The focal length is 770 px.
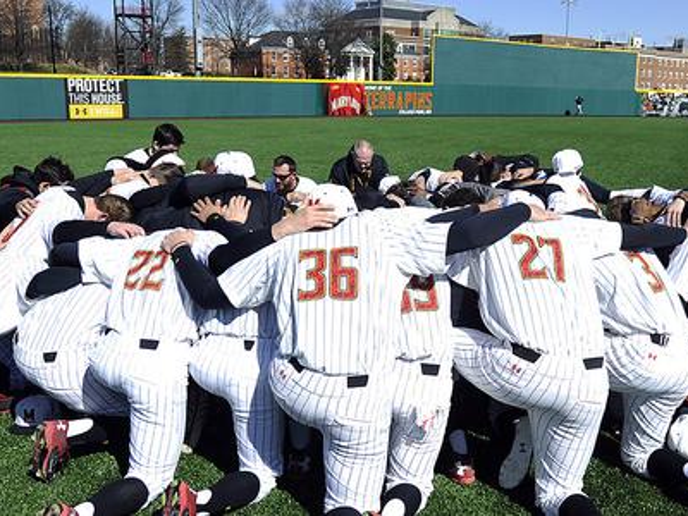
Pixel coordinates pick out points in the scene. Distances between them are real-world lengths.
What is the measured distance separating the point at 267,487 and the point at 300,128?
26.0m

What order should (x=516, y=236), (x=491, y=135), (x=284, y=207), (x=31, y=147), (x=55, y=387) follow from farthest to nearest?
(x=491, y=135)
(x=31, y=147)
(x=284, y=207)
(x=55, y=387)
(x=516, y=236)

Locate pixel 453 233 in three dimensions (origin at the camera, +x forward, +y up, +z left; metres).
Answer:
(3.00, 0.10, -0.43)

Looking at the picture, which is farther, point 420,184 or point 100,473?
point 420,184

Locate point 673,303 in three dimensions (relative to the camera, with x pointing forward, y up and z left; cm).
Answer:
(333, -20, -144)

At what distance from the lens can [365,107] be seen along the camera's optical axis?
38.8 metres

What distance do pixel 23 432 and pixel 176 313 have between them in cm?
153

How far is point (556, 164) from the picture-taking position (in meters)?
6.90

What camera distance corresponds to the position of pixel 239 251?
10.7 ft

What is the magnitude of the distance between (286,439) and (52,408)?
1.40 meters

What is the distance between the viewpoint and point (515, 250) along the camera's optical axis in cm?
309

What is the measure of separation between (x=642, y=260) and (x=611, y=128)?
104ft

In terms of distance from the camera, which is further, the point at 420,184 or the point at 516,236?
the point at 420,184

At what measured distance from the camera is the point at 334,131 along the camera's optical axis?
27259mm

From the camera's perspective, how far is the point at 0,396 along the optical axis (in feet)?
15.1

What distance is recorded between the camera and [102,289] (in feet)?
12.4

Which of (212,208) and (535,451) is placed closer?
(535,451)

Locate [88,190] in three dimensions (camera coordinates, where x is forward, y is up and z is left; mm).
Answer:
(5887, 519, 1951)

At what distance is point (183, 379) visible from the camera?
331 cm

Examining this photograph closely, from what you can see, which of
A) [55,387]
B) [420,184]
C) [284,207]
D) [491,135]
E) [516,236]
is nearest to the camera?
[516,236]

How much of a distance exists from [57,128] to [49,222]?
2460 centimetres

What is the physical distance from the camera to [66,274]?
3853 mm

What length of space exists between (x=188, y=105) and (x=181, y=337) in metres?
31.7
